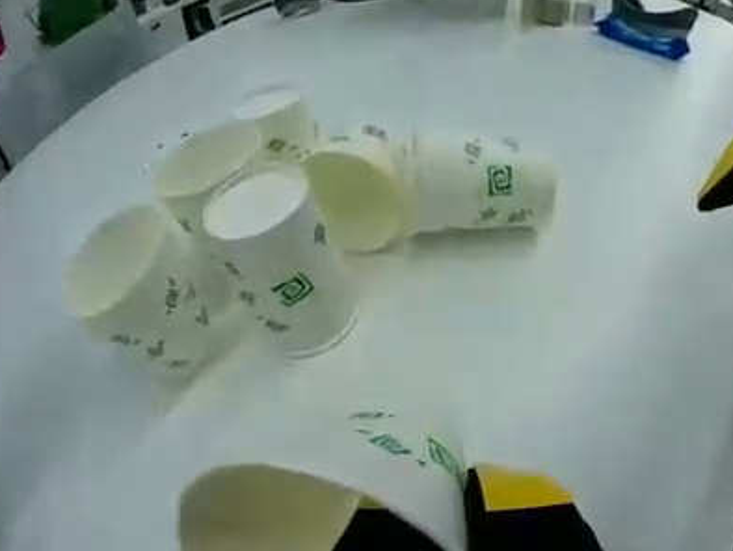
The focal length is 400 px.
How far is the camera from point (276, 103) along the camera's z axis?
0.243m

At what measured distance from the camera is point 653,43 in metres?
0.460

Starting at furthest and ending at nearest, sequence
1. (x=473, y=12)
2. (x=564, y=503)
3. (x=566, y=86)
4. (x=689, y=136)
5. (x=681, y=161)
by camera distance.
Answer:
(x=473, y=12) > (x=566, y=86) > (x=689, y=136) > (x=681, y=161) > (x=564, y=503)

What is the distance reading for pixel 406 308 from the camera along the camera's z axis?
0.227 m

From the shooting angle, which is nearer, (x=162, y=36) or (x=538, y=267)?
(x=538, y=267)

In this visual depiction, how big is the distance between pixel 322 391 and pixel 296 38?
0.661 meters

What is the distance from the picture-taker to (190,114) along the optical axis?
474 millimetres

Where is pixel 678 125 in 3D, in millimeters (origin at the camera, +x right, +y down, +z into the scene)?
(340, -178, 319)

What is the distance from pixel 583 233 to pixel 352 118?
0.253 m

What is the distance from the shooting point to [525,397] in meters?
0.181

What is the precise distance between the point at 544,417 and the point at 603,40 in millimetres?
671

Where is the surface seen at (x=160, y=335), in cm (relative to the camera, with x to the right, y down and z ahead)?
(-11.0, 3.0, 18.5)

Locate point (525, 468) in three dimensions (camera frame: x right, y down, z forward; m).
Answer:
(0.071, 0.092, 0.159)

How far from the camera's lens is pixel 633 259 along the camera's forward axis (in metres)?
0.220

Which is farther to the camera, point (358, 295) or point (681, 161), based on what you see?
point (681, 161)

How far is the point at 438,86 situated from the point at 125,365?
40.4 centimetres

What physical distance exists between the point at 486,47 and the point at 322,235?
18.39 inches

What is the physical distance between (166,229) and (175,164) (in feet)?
0.199

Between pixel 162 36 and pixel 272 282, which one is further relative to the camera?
pixel 162 36

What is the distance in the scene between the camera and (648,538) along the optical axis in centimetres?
11.9

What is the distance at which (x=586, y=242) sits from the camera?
23.5 centimetres

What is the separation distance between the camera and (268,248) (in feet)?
0.547

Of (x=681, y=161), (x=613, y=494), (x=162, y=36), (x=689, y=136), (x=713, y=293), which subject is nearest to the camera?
(x=613, y=494)
